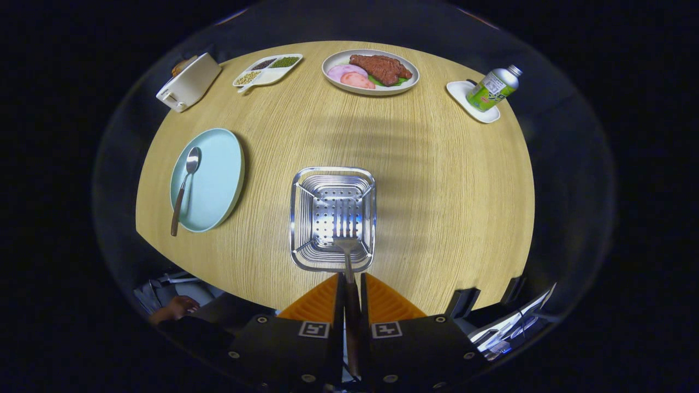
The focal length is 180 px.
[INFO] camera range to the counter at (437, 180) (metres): 0.25
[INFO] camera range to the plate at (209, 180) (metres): 0.25
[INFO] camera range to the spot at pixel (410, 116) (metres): 0.27
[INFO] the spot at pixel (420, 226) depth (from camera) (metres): 0.25
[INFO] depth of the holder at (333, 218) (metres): 0.24
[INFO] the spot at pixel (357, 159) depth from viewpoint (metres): 0.26
